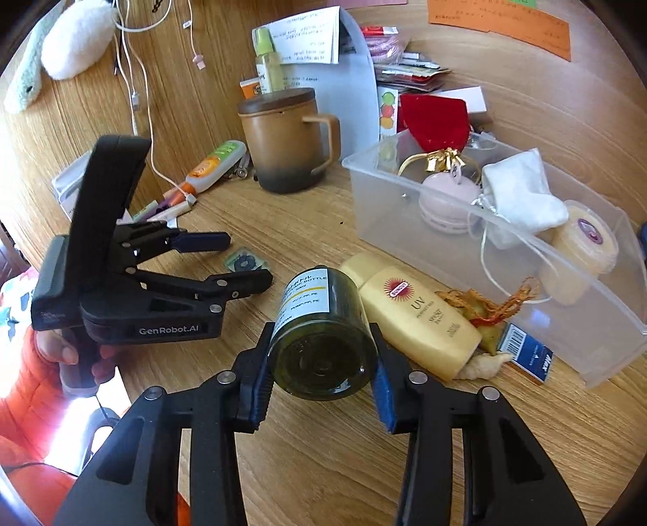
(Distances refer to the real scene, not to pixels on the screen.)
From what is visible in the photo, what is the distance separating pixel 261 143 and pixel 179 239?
0.428 feet

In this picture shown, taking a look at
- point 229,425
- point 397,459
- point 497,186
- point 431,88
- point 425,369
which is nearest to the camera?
point 229,425

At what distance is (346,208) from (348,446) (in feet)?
0.689

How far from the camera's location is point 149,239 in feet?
0.537

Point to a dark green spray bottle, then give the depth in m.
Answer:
(322, 340), 0.088 m

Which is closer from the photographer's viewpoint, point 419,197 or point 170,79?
point 419,197

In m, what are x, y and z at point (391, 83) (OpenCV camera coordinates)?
(0.084, -0.216, 0.223)

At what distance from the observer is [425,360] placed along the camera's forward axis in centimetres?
12.2

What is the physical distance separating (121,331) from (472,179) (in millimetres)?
291

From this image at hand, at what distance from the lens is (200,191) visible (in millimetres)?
317

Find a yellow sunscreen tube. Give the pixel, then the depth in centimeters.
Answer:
(413, 320), 13.1 centimeters

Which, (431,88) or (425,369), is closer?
(425,369)

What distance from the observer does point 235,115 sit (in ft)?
1.122

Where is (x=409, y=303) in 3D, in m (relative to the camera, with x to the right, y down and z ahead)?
(0.052, 0.020, 0.138)

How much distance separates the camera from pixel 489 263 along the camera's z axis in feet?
0.417

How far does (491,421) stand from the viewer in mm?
50

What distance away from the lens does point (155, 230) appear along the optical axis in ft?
0.602

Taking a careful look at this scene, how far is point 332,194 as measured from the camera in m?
0.272

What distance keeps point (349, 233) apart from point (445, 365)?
143 mm
